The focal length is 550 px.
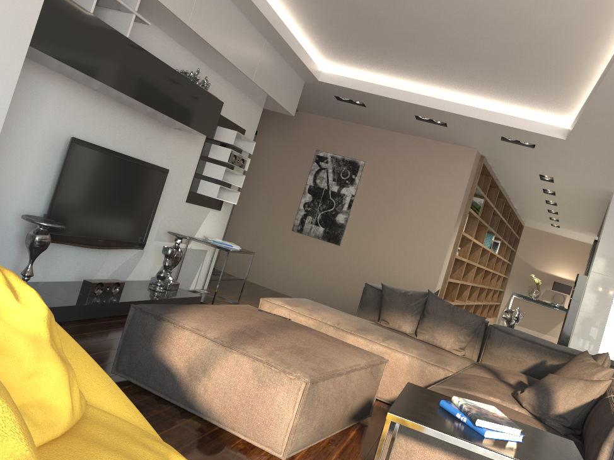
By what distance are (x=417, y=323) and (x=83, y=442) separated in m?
3.25

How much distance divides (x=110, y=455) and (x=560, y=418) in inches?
86.5

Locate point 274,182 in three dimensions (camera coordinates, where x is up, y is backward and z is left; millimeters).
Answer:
(677, -7907, 451)

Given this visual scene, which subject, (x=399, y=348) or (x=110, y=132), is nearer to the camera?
(x=399, y=348)

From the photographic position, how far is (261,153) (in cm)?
807

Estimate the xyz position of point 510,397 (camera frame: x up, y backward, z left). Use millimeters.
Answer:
(-886, -2848, -1073)

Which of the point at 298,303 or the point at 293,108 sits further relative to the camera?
the point at 293,108

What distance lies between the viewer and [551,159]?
597cm

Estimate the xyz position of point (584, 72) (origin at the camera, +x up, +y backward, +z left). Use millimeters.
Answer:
(1171, -3916, -2053)

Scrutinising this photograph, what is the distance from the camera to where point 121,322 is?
394 cm

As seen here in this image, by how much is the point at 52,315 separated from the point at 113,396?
0.34 metres

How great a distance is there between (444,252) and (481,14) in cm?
360

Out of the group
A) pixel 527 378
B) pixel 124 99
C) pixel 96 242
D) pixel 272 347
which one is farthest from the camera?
pixel 96 242

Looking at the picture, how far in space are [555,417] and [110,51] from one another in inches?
125

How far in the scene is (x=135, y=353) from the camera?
2.79m

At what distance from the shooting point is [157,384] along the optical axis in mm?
2715

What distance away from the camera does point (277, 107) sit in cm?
589

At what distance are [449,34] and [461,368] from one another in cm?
244

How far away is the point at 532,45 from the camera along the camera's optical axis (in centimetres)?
377

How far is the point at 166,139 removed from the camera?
478cm

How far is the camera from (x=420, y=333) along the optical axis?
4.06 meters

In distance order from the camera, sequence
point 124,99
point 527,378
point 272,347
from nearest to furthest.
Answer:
1. point 272,347
2. point 527,378
3. point 124,99
